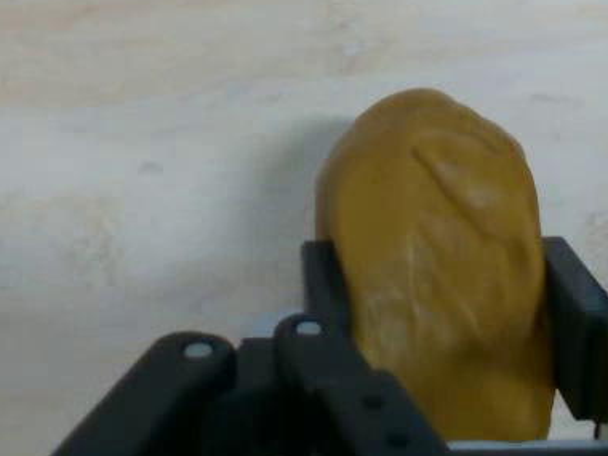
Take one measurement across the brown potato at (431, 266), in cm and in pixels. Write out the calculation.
Real span ≈ 3.8 cm
Edges: (343, 274), (542, 258)
Span in the image = √((542 − 343)² + (274 − 258)²) = 200 px
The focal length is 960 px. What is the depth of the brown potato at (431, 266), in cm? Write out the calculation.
Distance = focal length × real span ÷ span in the image = 960 × 3.8 ÷ 200 = 18.2 cm
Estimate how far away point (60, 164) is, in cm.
25.5
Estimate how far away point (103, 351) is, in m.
0.244
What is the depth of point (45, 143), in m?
0.256
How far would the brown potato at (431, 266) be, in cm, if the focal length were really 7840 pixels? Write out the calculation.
Distance = focal length × real span ÷ span in the image = 7840 × 3.8 ÷ 200 = 149.0 cm
